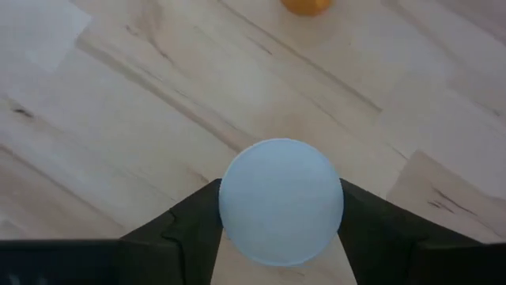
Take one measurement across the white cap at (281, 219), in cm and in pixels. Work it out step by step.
Actual span ~ 4.4 cm
Endpoints: (281, 138), (281, 265)
Apparent span = 265 - 138 = 127 px
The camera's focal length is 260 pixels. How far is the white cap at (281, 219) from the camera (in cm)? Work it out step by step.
Distance from the camera = focal length * actual span / apparent span = 260 * 4.4 / 127 = 9.0 cm
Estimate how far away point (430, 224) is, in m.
0.066
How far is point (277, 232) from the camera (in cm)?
8.8
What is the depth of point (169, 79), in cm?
16.0
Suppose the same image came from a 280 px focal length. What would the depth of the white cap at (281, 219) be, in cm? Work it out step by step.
Distance from the camera = focal length * actual span / apparent span = 280 * 4.4 / 127 = 9.7 cm
